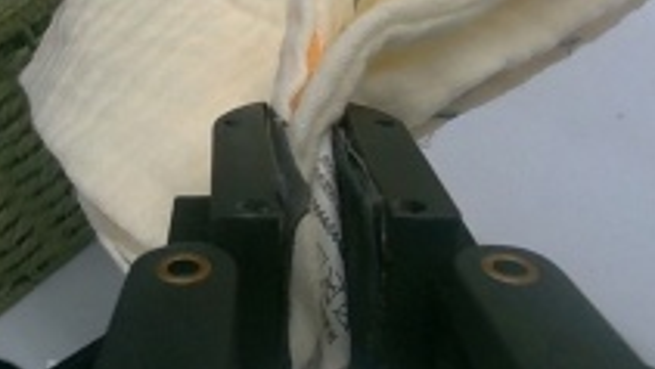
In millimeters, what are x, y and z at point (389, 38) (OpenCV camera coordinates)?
(11, -26, 118)

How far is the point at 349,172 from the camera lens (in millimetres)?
93

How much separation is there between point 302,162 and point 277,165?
0.042 ft

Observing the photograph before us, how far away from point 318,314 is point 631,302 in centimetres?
19.6

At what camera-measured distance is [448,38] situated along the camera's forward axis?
0.130 m

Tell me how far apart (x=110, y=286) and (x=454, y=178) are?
15.7 centimetres

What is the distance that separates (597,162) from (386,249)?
23.9cm

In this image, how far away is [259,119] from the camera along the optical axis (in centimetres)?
10.9

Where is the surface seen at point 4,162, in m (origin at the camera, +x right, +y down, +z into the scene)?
(-0.124, -0.008, 0.247)

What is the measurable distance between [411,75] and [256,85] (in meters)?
0.030

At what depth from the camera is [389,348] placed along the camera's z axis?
83 mm

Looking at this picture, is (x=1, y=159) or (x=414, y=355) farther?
(x=1, y=159)

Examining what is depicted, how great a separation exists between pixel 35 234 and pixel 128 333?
24.0 cm

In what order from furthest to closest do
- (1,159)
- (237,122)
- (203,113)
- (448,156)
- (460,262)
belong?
(448,156) > (1,159) > (203,113) > (237,122) > (460,262)

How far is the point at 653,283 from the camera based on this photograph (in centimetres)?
26.1

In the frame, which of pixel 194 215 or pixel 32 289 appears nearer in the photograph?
pixel 194 215

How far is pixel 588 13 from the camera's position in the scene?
0.135 metres

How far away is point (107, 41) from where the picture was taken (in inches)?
6.16

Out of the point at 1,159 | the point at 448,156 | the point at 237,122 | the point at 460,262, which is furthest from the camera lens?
the point at 448,156

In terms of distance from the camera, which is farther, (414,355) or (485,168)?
(485,168)

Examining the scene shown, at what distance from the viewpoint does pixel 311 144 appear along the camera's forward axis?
0.107 meters

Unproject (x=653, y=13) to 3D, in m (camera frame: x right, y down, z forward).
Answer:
(0.157, -0.084, 0.342)

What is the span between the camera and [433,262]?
0.081 meters
